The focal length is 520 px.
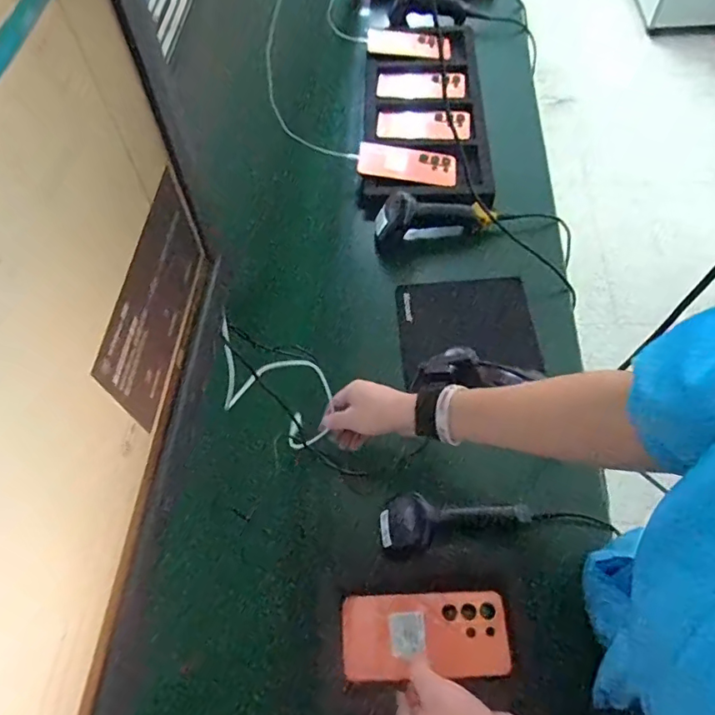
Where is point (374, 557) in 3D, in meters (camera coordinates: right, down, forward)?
(0.020, 0.233, 0.601)

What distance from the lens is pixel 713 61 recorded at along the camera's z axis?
6.122ft

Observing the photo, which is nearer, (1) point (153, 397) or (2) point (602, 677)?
(1) point (153, 397)

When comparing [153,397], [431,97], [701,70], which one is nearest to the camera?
[153,397]

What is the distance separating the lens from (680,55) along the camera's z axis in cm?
190.7

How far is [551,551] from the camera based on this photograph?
22.68 inches

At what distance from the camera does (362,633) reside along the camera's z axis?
20.99 inches

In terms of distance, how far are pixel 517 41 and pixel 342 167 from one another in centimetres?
49.2

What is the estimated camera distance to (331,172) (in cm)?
87.8

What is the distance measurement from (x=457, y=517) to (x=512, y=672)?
15.7cm

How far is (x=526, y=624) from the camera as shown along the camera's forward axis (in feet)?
1.786

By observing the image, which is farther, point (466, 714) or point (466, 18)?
point (466, 18)

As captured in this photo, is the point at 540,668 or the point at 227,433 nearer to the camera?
the point at 540,668

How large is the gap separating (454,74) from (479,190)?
0.294 meters

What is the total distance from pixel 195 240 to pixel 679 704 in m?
0.374

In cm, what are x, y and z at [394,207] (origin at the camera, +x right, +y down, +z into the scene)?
(5.8, -23.5, 80.8)

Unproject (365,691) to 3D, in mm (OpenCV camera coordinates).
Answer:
(8, 326, 506)

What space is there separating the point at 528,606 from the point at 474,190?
0.618 m

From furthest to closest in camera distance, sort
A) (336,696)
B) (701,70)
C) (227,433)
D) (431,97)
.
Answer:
(701,70) → (431,97) → (227,433) → (336,696)

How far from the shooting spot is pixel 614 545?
1.641ft

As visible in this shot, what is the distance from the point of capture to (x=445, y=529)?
0.575 meters

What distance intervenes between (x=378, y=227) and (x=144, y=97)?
25.55 inches

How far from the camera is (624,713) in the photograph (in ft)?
1.344
